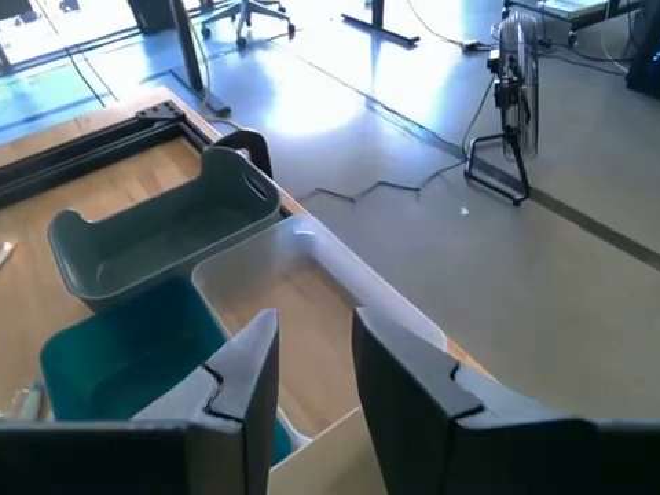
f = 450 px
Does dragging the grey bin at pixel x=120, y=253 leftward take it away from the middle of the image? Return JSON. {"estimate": "yes"}
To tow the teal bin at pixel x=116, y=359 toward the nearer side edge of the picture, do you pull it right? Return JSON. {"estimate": "no"}
